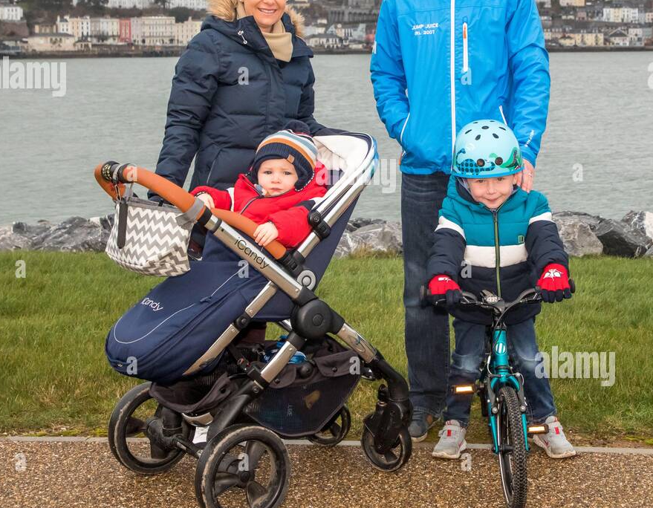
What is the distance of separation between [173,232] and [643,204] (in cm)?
2009

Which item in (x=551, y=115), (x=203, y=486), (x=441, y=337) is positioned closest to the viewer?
(x=203, y=486)

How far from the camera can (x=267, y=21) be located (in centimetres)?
444

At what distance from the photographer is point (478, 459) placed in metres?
4.55

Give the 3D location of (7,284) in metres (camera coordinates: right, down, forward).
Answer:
(-2.44, 0.23, 8.24)

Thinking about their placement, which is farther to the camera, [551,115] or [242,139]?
[551,115]

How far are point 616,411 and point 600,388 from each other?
34cm

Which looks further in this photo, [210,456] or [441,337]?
[441,337]

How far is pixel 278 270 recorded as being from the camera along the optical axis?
3986 millimetres

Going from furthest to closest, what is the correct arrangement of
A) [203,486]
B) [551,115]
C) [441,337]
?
[551,115]
[441,337]
[203,486]

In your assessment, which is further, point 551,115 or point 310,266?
point 551,115

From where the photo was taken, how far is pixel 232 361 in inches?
166

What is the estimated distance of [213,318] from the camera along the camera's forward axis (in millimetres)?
3920

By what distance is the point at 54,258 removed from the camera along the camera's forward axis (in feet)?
32.7

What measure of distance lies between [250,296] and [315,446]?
1.07 metres

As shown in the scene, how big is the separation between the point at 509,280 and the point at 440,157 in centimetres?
69

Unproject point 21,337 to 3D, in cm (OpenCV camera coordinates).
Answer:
(-186, 51, 656)

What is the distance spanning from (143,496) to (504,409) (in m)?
1.45

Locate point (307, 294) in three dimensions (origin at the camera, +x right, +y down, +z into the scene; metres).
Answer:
(-0.07, 0.15, 4.06)

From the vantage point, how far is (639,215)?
15.8 metres

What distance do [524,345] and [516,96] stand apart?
42.7 inches

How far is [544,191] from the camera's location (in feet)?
77.6

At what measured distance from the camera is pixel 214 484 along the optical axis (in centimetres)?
388
